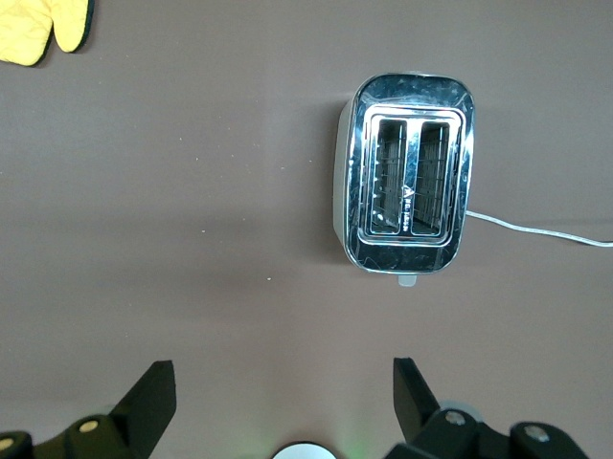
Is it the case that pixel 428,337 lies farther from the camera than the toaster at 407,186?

yes

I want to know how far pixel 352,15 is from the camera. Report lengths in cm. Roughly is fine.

about 59 cm

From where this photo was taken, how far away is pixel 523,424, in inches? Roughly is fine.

about 4 in

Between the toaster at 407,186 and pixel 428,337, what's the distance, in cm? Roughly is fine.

about 36 cm

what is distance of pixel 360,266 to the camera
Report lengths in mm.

about 474 mm

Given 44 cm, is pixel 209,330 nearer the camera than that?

no

